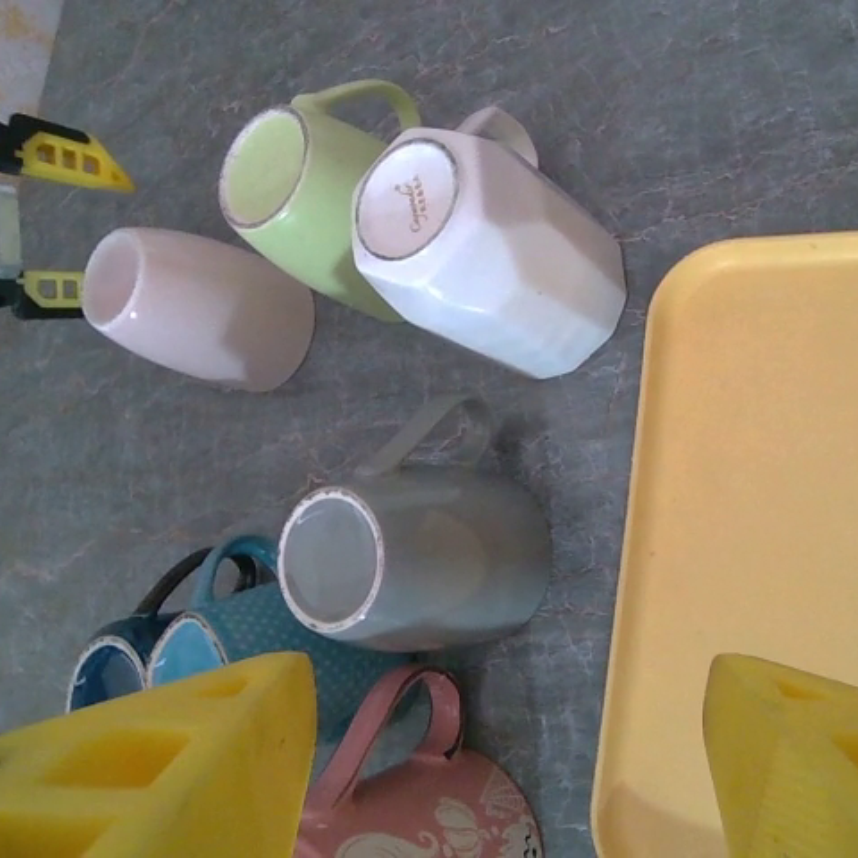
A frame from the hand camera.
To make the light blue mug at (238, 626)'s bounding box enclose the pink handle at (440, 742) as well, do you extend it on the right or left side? Right
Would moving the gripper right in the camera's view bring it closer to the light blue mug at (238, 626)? No
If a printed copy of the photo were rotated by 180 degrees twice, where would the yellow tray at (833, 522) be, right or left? Right
